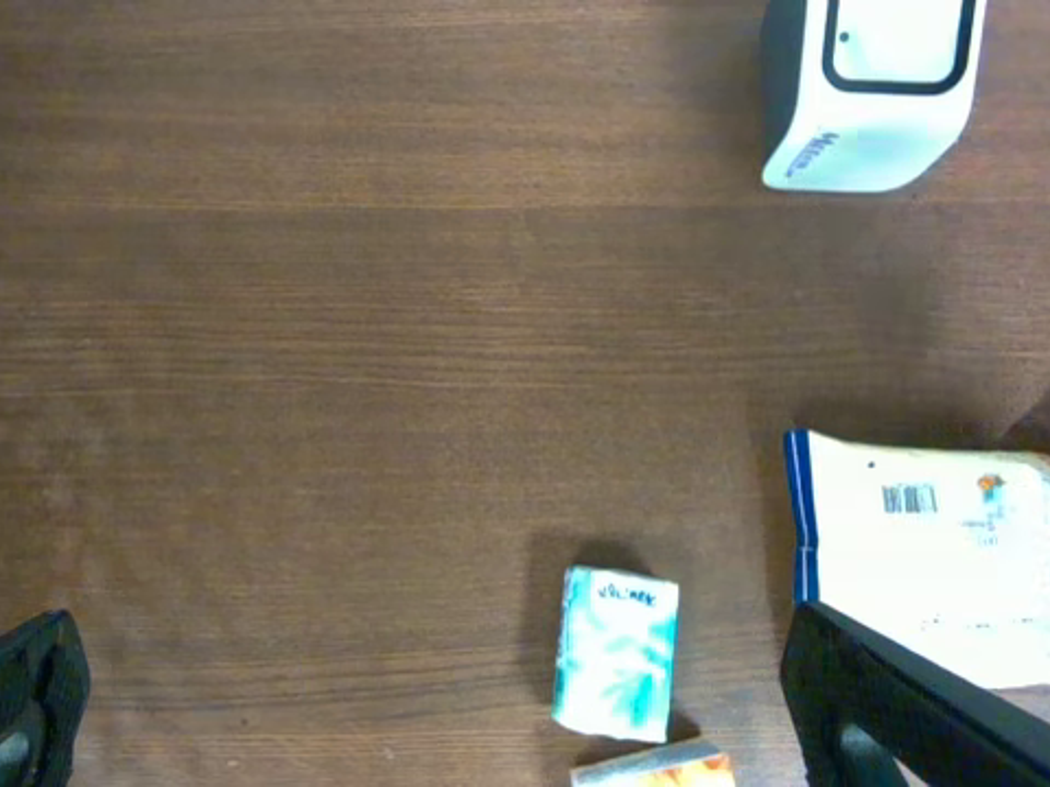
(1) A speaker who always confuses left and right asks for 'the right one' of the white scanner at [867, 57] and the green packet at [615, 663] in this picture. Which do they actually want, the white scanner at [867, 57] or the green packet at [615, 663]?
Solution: The green packet
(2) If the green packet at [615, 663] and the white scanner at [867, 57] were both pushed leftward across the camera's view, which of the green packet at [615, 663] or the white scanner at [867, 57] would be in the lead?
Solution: The green packet
